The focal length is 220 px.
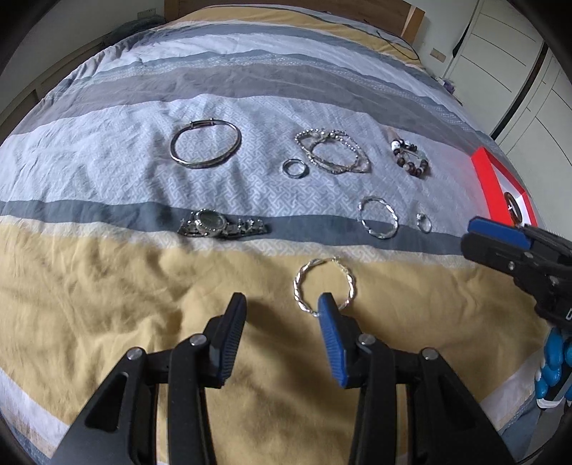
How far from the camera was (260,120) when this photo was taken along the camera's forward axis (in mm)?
209

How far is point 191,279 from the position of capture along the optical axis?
0.422 feet

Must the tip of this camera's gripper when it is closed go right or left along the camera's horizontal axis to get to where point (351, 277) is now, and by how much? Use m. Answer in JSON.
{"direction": "right", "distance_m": 0.046}

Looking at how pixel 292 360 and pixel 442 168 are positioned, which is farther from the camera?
pixel 442 168

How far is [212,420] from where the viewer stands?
0.088 meters

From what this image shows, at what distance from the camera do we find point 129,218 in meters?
0.139

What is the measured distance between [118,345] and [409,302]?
0.201 m

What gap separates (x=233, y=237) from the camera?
0.148 m

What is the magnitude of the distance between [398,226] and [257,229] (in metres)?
0.118

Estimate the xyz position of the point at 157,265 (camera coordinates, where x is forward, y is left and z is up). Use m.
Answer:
(0.129, 0.084, -0.016)

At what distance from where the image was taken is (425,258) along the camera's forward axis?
16.3 centimetres

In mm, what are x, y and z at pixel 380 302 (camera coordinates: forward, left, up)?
(134, -66, -42)

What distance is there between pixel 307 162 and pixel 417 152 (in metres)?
0.179

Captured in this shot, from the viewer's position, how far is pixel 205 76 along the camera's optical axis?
0.863ft

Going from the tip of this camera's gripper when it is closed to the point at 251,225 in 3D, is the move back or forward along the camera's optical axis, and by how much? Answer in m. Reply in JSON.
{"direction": "forward", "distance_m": 0.023}

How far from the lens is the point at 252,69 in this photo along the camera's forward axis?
286 mm

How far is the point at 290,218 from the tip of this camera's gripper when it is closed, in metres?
0.059

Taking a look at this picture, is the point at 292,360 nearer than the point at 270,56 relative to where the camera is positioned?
Yes

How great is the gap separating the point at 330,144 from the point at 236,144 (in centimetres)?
9.5

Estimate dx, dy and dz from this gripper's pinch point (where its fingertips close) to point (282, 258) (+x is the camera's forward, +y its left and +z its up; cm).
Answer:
(1.3, 0.0, 2.3)

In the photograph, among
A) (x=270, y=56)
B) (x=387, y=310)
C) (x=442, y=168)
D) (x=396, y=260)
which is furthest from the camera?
(x=270, y=56)

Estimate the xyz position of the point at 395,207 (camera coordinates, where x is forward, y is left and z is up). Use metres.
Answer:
(0.181, -0.104, 0.031)

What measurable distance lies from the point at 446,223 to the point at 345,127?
0.161 metres

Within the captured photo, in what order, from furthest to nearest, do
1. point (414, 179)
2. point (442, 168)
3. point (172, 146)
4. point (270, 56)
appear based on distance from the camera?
point (270, 56), point (442, 168), point (414, 179), point (172, 146)

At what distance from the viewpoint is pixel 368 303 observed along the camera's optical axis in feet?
0.438

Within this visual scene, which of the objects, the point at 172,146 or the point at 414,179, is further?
the point at 414,179

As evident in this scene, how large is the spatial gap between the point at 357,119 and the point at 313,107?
0.060m
